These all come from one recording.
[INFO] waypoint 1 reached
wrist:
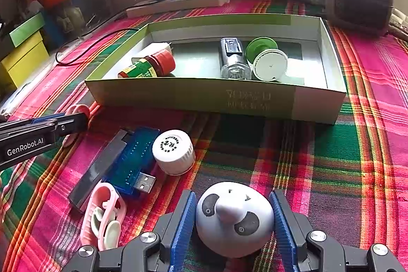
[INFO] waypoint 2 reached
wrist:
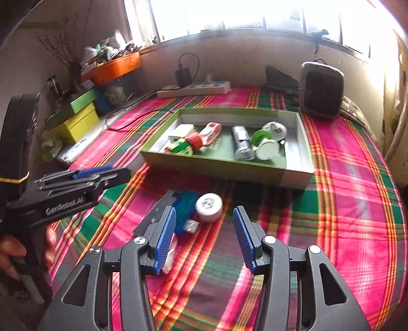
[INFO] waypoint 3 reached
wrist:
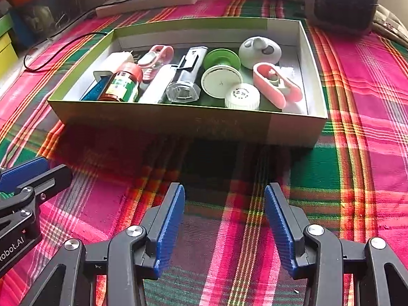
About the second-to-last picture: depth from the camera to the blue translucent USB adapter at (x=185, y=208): 17 centimeters
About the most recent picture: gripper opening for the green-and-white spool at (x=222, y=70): 3 centimeters
